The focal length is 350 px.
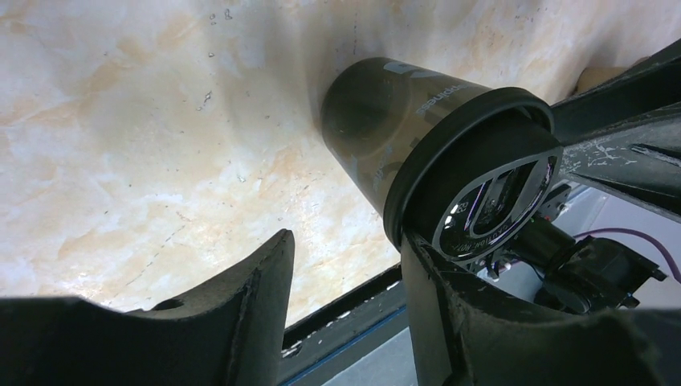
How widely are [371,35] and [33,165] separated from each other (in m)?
0.174

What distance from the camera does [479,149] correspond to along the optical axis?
0.423 ft

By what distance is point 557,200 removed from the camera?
1.677ft

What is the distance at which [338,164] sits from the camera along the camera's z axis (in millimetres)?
240

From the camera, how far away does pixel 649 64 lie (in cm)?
16.1

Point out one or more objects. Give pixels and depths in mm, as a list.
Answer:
- cup (417, 137): 136 mm

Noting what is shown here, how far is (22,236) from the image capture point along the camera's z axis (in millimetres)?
158

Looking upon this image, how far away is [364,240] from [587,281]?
27.0cm

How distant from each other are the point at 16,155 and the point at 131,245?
0.225 feet

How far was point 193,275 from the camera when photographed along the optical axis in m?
0.226

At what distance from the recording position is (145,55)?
14.4 centimetres

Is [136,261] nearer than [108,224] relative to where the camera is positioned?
No

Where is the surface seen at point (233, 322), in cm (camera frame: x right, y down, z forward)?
(-2.4, 2.7, 7.2)

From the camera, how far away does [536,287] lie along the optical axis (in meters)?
0.715

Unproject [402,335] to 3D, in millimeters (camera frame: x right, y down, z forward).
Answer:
(78, 198, 481)

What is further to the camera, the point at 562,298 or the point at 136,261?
the point at 562,298

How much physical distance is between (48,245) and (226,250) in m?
0.092

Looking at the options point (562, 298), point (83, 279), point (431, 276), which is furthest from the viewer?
point (562, 298)
